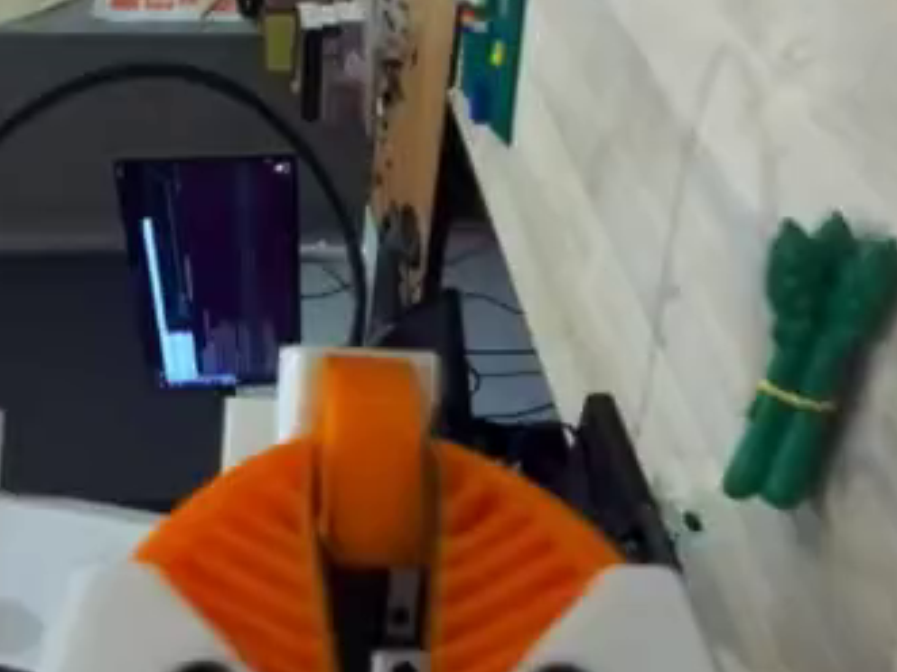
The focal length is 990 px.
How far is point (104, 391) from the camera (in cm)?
339.0
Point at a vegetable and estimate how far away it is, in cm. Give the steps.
Position in the image: (811, 353)
Endpoints: (791, 508), (847, 223)
Size in pixels = √((847 - 791)² + (508 - 223)²) = 290 px
Real size ≈ 9.2 cm
Depth = focal length × real size / size in pixels = 990 × 9.2 / 290 = 31.4 cm
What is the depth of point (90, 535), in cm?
31.9
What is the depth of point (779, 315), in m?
0.30
